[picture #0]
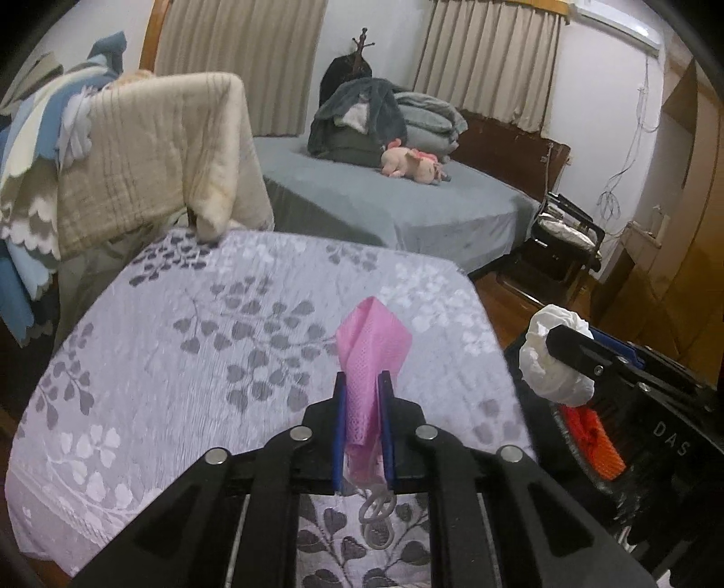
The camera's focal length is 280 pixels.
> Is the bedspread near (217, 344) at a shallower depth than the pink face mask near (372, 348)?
No.
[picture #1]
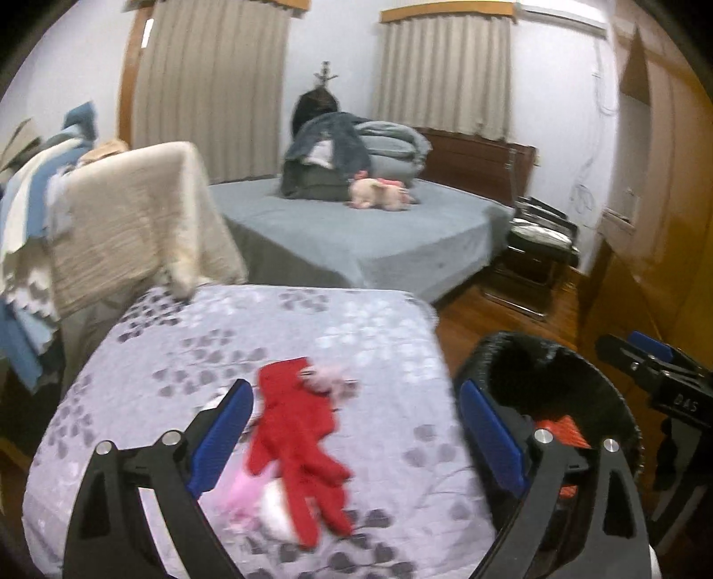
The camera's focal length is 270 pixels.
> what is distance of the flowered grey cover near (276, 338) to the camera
0.398 m.
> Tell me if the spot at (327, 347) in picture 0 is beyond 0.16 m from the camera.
Yes.
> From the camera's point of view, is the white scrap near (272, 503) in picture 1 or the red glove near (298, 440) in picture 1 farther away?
The red glove.
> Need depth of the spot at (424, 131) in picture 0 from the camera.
1.222 m.
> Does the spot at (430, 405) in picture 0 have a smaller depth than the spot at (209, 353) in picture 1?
Yes.
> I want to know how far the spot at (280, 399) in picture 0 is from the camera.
0.237 m.
